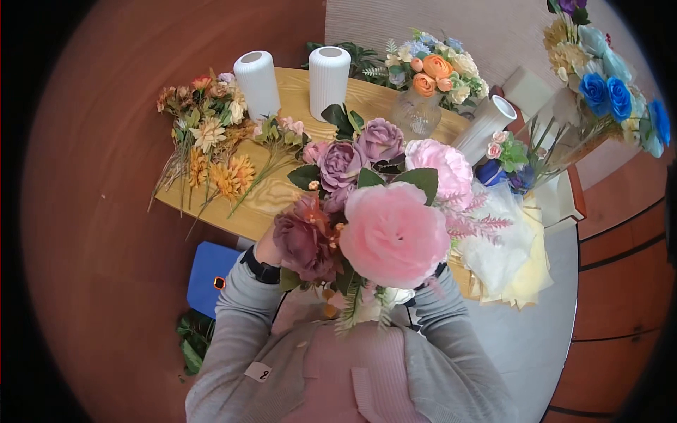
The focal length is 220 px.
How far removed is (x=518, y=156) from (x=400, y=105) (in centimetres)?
33.4

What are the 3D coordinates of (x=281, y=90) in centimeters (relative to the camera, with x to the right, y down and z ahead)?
(-23.5, -41.0, 60.8)

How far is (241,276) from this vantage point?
28.4 centimetres

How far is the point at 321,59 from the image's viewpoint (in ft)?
1.267

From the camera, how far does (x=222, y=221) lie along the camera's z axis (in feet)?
1.417

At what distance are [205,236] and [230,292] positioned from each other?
1.787 feet

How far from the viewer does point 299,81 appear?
1.992 feet

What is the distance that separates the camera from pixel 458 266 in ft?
1.531

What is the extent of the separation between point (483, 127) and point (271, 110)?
1.753ft

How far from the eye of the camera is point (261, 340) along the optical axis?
25.0cm

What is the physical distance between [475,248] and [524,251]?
16.6 cm

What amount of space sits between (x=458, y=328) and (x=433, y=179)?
0.979 ft

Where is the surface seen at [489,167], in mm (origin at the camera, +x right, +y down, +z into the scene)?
(388, -130, 515)

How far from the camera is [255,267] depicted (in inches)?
11.19

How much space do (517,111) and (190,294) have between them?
224.0 cm

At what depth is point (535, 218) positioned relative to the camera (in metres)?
0.533

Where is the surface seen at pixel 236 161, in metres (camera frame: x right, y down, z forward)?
(-0.282, -0.125, 0.460)

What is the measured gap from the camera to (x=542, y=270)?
0.476 m
